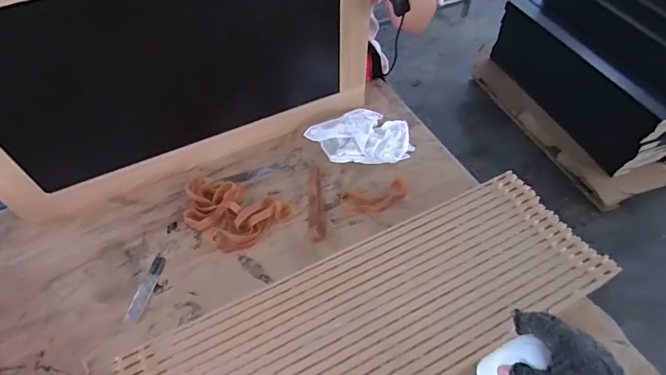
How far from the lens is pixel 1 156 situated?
27.30 inches

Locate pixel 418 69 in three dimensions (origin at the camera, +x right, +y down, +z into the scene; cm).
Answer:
(49.4, -68.4, 238.3)

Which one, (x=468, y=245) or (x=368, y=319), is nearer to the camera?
(x=368, y=319)

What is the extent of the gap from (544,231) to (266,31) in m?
0.728

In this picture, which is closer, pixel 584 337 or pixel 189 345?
pixel 584 337

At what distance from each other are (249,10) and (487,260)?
72.3cm

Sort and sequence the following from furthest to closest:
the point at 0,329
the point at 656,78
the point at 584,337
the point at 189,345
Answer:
the point at 656,78 > the point at 0,329 > the point at 189,345 > the point at 584,337

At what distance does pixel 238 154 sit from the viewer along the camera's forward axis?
3.073 ft

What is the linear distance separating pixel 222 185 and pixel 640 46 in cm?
175.5

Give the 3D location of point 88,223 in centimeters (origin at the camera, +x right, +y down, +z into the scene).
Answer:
(-49.6, 7.2, 80.9)

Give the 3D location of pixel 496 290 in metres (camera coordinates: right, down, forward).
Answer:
(0.262, 0.166, 0.659)

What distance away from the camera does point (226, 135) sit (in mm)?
926

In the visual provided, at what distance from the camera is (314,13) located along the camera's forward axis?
98.6 cm

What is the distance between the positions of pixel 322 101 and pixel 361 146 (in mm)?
158

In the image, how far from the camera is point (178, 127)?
89.5cm

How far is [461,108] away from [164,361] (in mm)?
2159

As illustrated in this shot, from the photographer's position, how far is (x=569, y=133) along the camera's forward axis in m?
1.808

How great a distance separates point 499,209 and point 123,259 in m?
0.716

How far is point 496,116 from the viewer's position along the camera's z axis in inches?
88.75

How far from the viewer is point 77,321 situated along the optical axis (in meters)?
0.703

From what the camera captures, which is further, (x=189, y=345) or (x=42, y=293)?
(x=42, y=293)

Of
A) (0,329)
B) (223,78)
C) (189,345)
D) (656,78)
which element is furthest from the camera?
(656,78)

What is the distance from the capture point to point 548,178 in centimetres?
206.2
